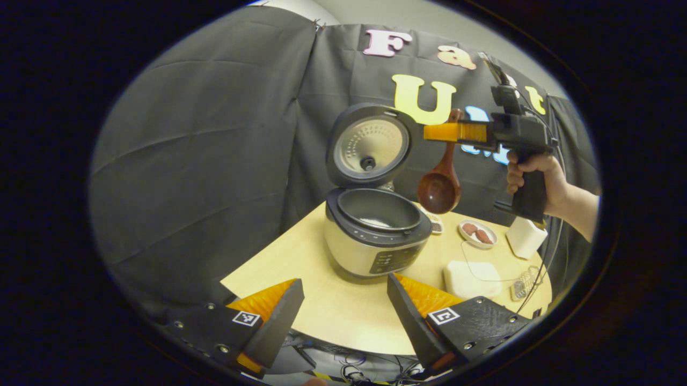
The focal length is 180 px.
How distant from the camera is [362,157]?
0.441m

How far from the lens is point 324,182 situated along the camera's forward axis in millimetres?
1034

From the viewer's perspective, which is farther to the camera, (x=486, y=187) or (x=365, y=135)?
(x=486, y=187)

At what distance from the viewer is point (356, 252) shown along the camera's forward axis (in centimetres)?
30.2

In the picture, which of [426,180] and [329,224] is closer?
[426,180]

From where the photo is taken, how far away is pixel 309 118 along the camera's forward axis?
0.894 m

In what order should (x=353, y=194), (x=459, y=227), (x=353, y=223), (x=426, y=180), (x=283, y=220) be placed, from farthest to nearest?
(x=283, y=220) > (x=459, y=227) > (x=353, y=194) > (x=353, y=223) > (x=426, y=180)

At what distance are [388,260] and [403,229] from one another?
0.075 meters

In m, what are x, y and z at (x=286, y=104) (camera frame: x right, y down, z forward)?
(-0.316, -0.584, 0.792)

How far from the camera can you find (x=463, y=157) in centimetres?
74.2

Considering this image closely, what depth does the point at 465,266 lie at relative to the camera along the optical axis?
14.19 inches

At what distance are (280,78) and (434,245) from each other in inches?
45.12

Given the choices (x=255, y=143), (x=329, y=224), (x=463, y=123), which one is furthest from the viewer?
(x=255, y=143)

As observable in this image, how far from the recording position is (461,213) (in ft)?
2.815

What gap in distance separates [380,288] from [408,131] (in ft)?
1.439

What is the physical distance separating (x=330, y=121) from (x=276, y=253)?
0.805 m

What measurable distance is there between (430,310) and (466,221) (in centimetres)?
75.7

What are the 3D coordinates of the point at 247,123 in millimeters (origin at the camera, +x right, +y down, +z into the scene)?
(-462, -398, 657)

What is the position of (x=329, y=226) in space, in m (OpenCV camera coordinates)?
(-0.032, 0.076, 0.376)

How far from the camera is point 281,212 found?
1052mm

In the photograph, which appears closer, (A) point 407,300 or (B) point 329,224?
(A) point 407,300

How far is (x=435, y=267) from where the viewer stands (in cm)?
40.2

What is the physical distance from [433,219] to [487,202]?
520 mm
